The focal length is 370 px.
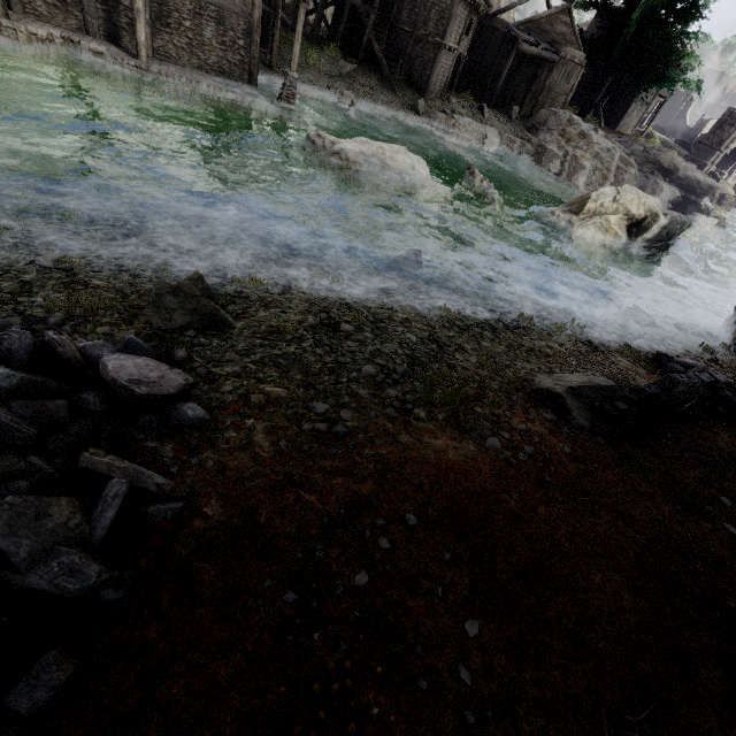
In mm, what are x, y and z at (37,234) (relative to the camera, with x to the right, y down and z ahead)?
(-6422, -2602, 7148)

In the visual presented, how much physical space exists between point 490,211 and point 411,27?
67.3ft

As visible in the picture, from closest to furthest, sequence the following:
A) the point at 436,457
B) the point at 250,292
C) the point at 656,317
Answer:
the point at 436,457 → the point at 250,292 → the point at 656,317

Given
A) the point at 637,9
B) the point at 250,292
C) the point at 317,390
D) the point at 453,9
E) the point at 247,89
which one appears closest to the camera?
the point at 317,390

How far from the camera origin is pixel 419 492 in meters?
3.70

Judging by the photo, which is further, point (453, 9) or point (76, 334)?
point (453, 9)

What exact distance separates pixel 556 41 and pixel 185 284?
1732 inches

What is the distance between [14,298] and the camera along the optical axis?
520 cm

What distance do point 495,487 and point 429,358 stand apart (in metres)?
2.91

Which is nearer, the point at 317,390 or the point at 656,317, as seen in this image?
the point at 317,390

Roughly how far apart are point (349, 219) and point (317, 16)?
26920 millimetres

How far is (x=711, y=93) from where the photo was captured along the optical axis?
7412 cm

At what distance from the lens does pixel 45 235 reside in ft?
23.6

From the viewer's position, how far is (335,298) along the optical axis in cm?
780

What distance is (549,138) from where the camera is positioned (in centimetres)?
3167

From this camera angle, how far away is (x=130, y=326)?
5258 millimetres

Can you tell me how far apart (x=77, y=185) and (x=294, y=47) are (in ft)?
47.1

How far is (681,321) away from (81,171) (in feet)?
67.1

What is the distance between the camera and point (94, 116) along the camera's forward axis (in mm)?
13891

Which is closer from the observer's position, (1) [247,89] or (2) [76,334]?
(2) [76,334]

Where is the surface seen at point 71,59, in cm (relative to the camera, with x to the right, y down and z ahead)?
(-1300, -1356, 1616)

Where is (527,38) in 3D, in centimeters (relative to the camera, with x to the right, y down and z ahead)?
(1339, -2770, 3094)

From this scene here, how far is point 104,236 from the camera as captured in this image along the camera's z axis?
7.79m
